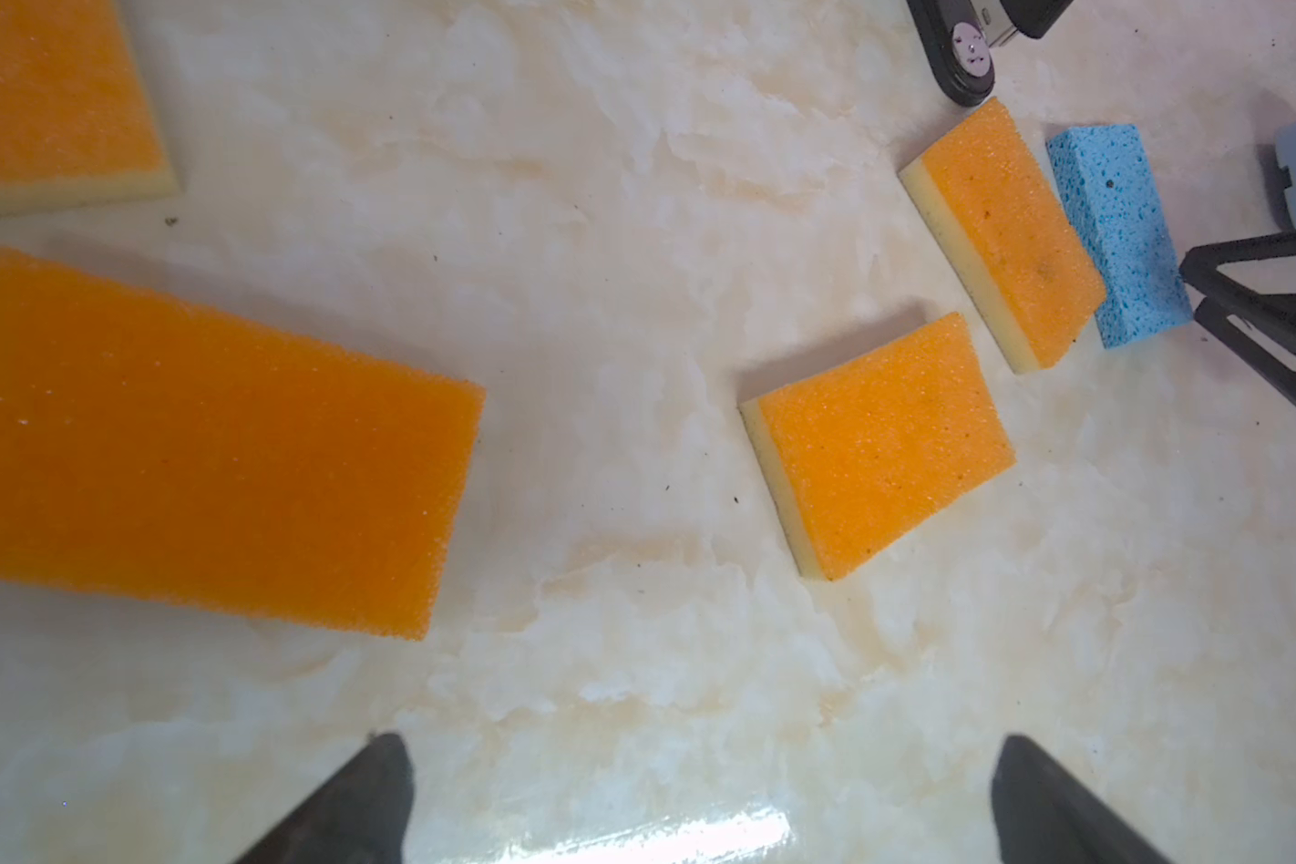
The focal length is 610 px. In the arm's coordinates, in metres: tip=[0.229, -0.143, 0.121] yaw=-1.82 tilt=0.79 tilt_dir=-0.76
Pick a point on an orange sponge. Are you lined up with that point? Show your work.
Orange sponge: pixel (157, 449)
Going straight down, the gripper lands at: (531, 663)
Error right in the picture: about -0.096 m
Error up in the picture: about 0.056 m
Picture right, in the arm's axes = (cos(yaw), sin(yaw)) = (cos(-1.82), sin(-1.82)) = (-0.247, -0.969)
Picture up, in the arm's axes = (-sin(yaw), cos(yaw)) = (0.969, -0.247)
Move = error right * picture right + error up * picture up = -0.096 * (-0.247, -0.969) + 0.056 * (0.969, -0.247) = (0.078, 0.079) m
Target = tip + move = (0.229, -0.143) + (0.078, 0.079) = (0.307, -0.064) m
Length of the move = sqrt(0.078^2 + 0.079^2) = 0.111 m
Lined up (within 0.02 m)? 0.111 >= 0.02, so no
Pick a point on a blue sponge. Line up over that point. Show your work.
Blue sponge: pixel (1105, 180)
Going straight down, the gripper lands at: (531, 663)
Error right in the picture: about 0.313 m
Error up in the picture: about 0.227 m
Picture right, in the arm's axes = (cos(yaw), sin(yaw)) = (cos(-1.82), sin(-1.82)) = (-0.247, -0.969)
Picture up, in the arm's axes = (-sin(yaw), cos(yaw)) = (0.969, -0.247)
Move = error right * picture right + error up * picture up = 0.313 * (-0.247, -0.969) + 0.227 * (0.969, -0.247) = (0.143, -0.359) m
Target = tip + move = (0.229, -0.143) + (0.143, -0.359) = (0.372, -0.502) m
Length of the move = sqrt(0.143^2 + (-0.359)^2) = 0.386 m
Already lined up (within 0.02 m)? 0.386 >= 0.02, so no
